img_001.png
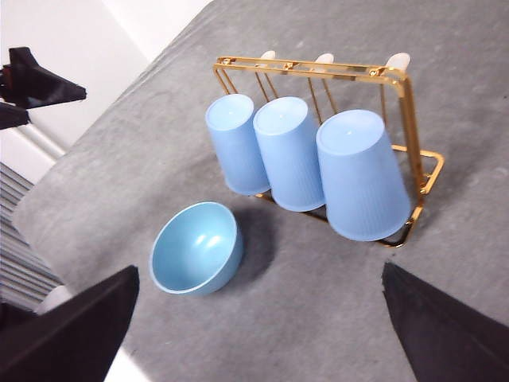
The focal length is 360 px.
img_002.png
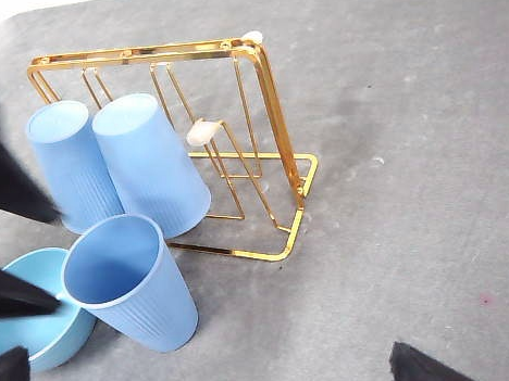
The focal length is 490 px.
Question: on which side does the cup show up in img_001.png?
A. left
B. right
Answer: B

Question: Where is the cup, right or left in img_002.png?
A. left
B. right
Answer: A

